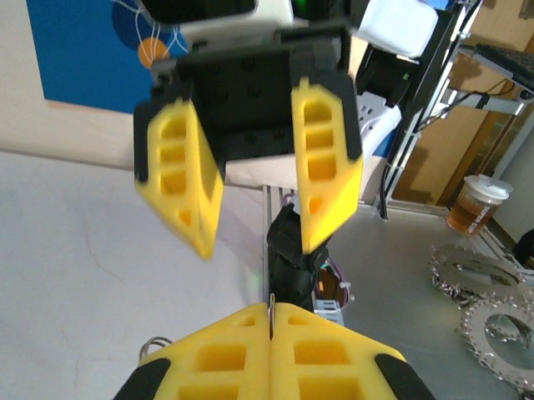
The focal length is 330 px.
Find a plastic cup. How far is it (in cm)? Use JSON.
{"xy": [482, 193], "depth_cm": 72.3}
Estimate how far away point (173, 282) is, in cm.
51.6
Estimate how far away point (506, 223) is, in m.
2.154
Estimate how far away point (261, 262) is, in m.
0.590
